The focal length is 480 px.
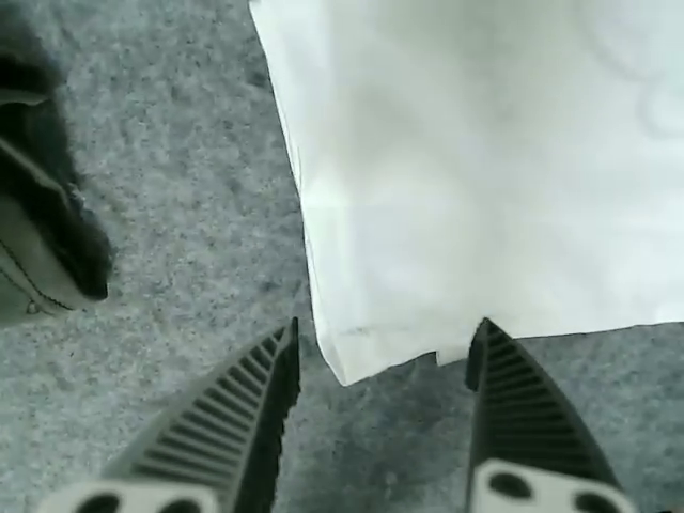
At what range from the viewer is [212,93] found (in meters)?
0.147

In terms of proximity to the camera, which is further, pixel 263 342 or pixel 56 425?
pixel 56 425

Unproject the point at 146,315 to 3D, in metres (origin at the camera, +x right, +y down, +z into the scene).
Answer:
(-0.071, 0.024, 0.186)

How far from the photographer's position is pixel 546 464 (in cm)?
7.9

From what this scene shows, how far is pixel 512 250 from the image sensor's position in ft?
0.534

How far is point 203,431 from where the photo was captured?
8.9 centimetres

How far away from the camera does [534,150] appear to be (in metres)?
0.156

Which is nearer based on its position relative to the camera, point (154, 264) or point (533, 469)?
point (533, 469)

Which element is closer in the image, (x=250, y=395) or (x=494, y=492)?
(x=494, y=492)

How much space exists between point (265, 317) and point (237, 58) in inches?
3.69

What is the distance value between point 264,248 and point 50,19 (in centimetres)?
9.3

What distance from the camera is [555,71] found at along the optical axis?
0.473 ft

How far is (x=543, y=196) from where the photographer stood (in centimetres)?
16.2

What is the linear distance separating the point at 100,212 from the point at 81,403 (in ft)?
0.291

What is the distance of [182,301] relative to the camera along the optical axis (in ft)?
0.607

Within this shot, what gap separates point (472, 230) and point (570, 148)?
0.040 m

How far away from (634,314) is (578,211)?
0.172 feet

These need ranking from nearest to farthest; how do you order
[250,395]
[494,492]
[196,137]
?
[494,492], [250,395], [196,137]

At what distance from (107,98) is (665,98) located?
17.0 cm

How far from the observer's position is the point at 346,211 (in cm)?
15.1

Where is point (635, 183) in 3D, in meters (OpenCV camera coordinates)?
(0.099, -0.023, 0.160)

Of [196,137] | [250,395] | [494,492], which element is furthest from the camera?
[196,137]

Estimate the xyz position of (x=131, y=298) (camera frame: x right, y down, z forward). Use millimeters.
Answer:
(-75, 17, 182)
